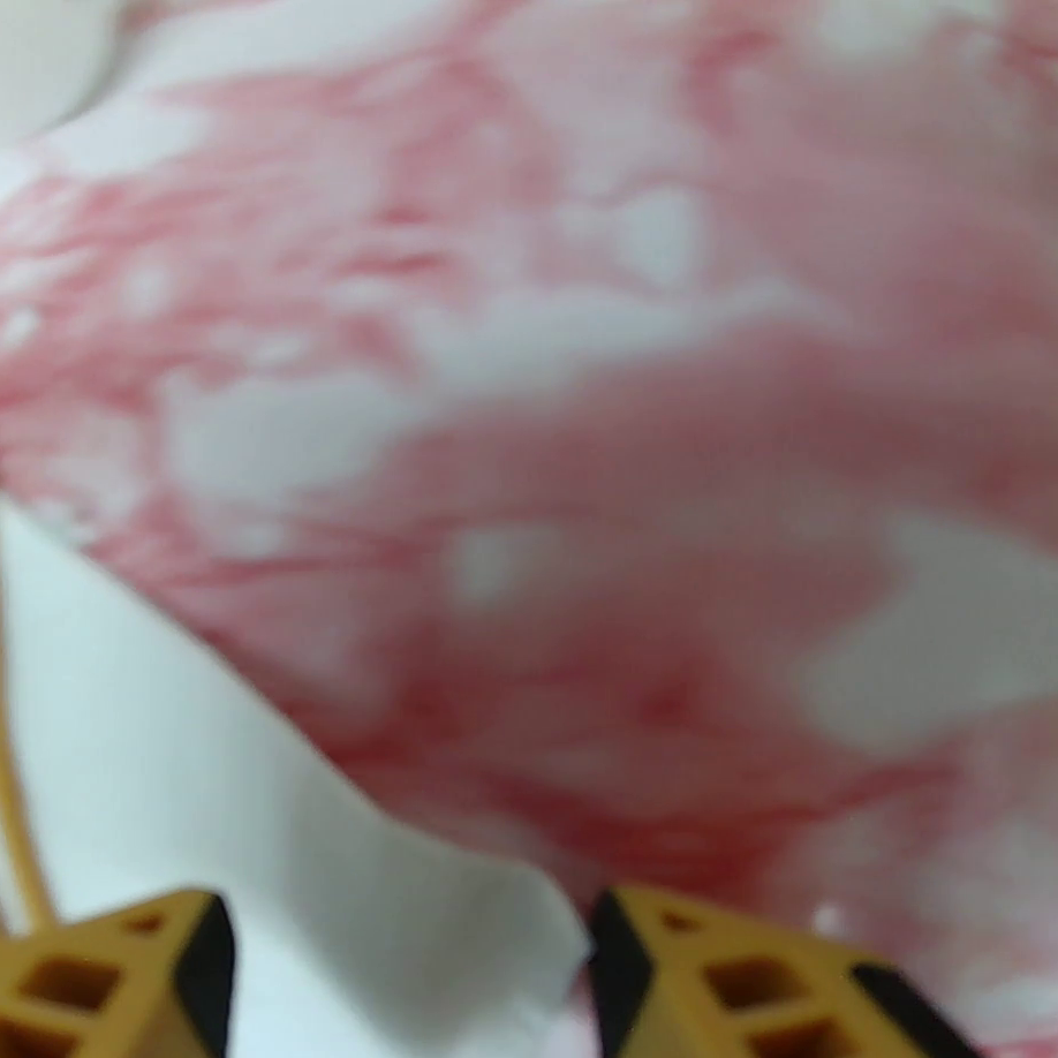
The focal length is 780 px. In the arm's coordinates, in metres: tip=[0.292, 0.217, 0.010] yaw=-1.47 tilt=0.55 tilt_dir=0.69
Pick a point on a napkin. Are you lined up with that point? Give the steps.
Napkin: at (405, 965)
Where the gripper would land: (455, 902)
Gap right in the picture ≈ -0.008 m
Gap up in the picture ≈ -0.013 m
Picture right, in the arm's axes = (cos(yaw), sin(yaw)) = (cos(-1.47), sin(-1.47)) = (0.101, -0.995)
Picture up, in the arm's axes = (-sin(yaw), cos(yaw)) = (0.995, 0.101)
Move = gap right * picture right + gap up * picture up = -0.008 * (0.101, -0.995) + (-0.013) * (0.995, 0.101) = (-0.014, 0.007) m
Goal = tip + move = (0.292, 0.217) + (-0.014, 0.007) = (0.278, 0.224) m
Length of the move = sqrt((-0.014)^2 + 0.007^2) = 0.016 m
Lined up (within 0.02 m)? 0.016 < 0.02, so yes
